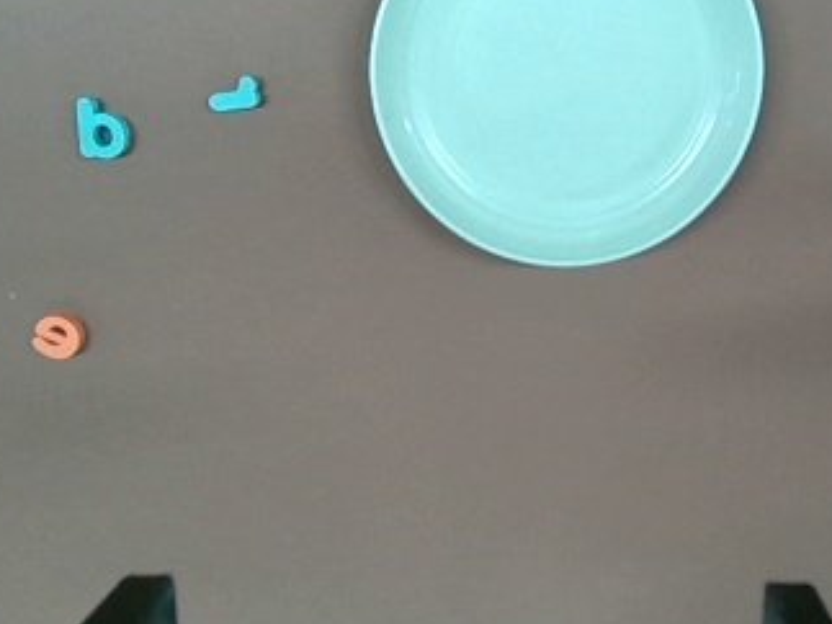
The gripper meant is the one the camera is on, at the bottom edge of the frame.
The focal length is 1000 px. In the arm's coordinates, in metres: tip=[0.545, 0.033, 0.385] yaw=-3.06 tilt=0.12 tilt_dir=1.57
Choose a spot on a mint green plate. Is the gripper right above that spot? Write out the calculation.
Mint green plate: at (570, 32)
Where the gripper would land: (523, 189)
Error right in the image ≈ 0.027 m
Error up in the image ≈ 0.082 m
Image right, in the arm's axes = (cos(yaw), sin(yaw)) = (cos(-3.06), sin(-3.06)) = (-0.997, -0.082)
Image up, in the arm's axes = (-sin(yaw), cos(yaw)) = (0.082, -0.997)
Move = error right × image right + error up × image up = 0.027 × (-0.997, -0.082) + 0.082 × (0.082, -0.997) = (-0.020, -0.084) m
Target = tip + move = (0.545, 0.033) + (-0.020, -0.084) = (0.525, -0.051) m
Distance to move = √((-0.020)² + (-0.084)²) = 0.086 m
Lined up (within 0.02 m)? 0.086 ≥ 0.02, so no
